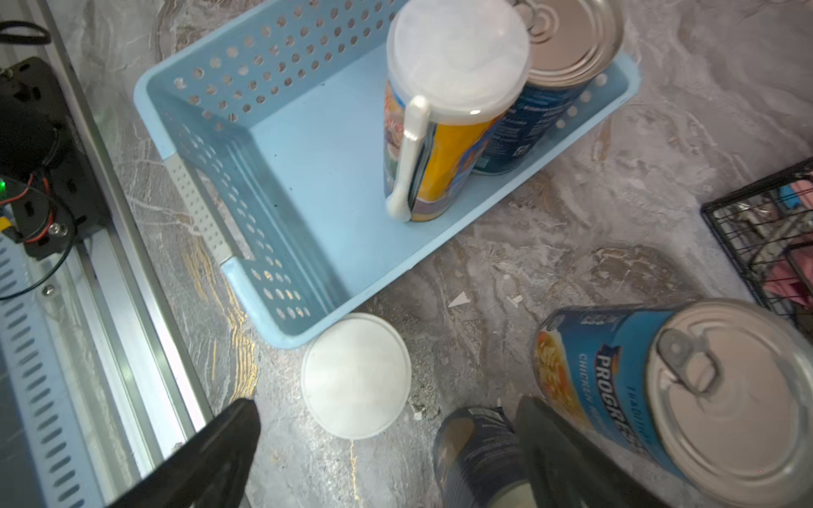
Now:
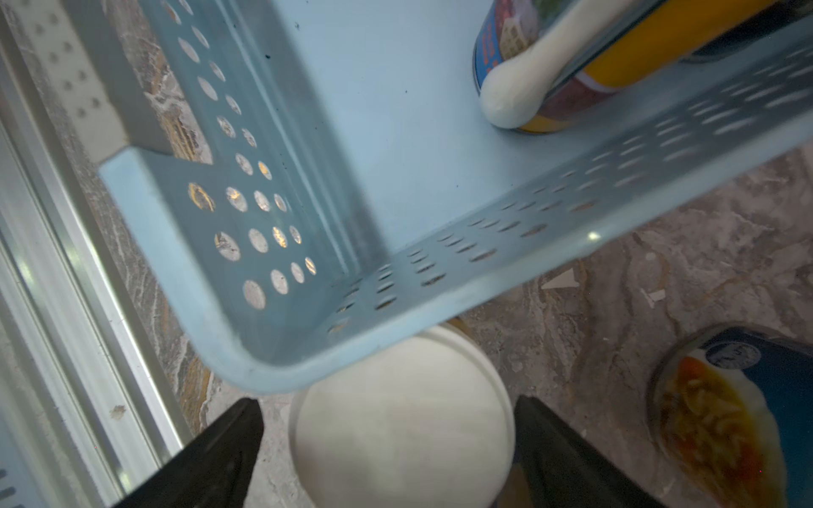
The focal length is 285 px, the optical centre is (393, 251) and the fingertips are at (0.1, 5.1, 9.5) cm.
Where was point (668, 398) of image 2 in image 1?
[536, 361]
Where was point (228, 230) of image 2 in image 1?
[268, 288]
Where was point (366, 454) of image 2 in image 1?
[339, 379]
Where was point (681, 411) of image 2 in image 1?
[541, 365]
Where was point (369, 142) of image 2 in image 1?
[335, 240]
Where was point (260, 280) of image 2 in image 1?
[282, 309]
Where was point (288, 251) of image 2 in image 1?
[294, 301]
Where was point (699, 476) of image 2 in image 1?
[557, 400]
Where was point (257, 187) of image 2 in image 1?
[276, 271]
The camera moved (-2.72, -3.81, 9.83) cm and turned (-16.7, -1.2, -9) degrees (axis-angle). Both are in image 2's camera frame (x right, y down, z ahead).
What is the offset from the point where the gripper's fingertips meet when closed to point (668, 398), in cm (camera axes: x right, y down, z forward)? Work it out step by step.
Match in image 1: (536, 361)
Lens distortion: small
Corrected for the turn = (536, 361) rotated by (16.7, 1.2, 9) degrees = (521, 293)
Parallax in x = 521 - 668 = -147 px
Pixels from centre = 521 - 393 = 128 px
Depth = (focal length * move right - pixels from centre * move ahead) / parallax = (285 * (-2.72) - 128 * 9.83) / (-147) = (-775.2 - 1258.24) / (-147) = -2033.44 / (-147) = 13.8 cm
Right of the camera ≈ 13.4 cm
Down from the camera ≈ 6.7 cm
Offset = (right, down, depth) - fingertips = (13.4, 6.7, 13.8) - (0.1, 5.1, 9.5) = (13.3, 1.6, 4.3) cm
Between the fingers? no
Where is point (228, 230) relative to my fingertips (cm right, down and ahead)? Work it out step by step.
Match in image 1: (268, 288)
Lens distortion: small
Corrected for the turn = (268, 288) rotated by (16.7, 1.2, 9) degrees = (276, 185)
Parallax in x = 276 - 228 = 48 px
Pixels from centre = 276 - 393 = -117 px
Depth = (focal length * move right - pixels from centre * move ahead) / parallax = (285 * (-2.72) - (-117) * 9.83) / 48 = (-775.2 - (-1150.11)) / 48 = 374.91 / 48 = 7.8 cm
Right of the camera = (x - centre x) * depth / focal length = (228 - 393) * 7.8 / 285 = -4.5 cm
Down from the camera = (y - centre y) * depth / focal length = (230 - 251) * 7.8 / 285 = -0.6 cm
Offset = (right, down, depth) - fingertips = (-4.5, -0.6, 7.8) - (0.1, 5.1, 9.5) = (-4.6, -5.7, -1.7) cm
Between the fingers? no
